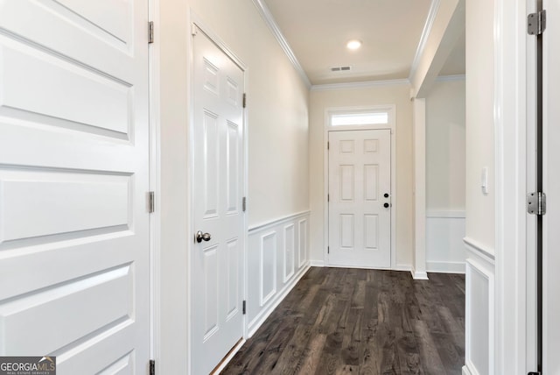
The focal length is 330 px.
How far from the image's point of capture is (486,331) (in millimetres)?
1676

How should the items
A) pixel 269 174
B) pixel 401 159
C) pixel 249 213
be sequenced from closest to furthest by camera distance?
pixel 249 213 → pixel 269 174 → pixel 401 159

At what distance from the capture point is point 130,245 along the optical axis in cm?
134

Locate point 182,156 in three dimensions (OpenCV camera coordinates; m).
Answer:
(-0.51, -0.16, 1.72)

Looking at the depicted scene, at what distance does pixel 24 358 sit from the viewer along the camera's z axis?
0.93m

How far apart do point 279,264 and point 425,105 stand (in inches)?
120

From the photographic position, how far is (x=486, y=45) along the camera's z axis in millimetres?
1664

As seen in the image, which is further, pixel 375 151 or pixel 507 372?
pixel 375 151

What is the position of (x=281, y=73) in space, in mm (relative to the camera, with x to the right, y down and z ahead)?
(15, -1280, 3703)

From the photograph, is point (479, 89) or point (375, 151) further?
point (375, 151)

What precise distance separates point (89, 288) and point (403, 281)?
4.03 m

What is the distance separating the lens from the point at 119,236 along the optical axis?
1283 millimetres

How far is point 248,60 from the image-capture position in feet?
8.90

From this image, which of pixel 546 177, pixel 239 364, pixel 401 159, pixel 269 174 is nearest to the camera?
pixel 546 177

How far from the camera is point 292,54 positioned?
3986 mm

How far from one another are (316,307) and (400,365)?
122 centimetres

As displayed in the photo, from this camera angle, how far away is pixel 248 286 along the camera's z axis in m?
2.65

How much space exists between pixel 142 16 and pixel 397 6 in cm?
242

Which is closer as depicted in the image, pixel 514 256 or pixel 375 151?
pixel 514 256

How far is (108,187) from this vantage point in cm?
122

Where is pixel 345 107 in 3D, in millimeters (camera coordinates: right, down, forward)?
(1022, -1256, 5180)

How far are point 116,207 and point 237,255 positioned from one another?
129 centimetres

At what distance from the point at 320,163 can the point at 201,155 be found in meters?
3.54
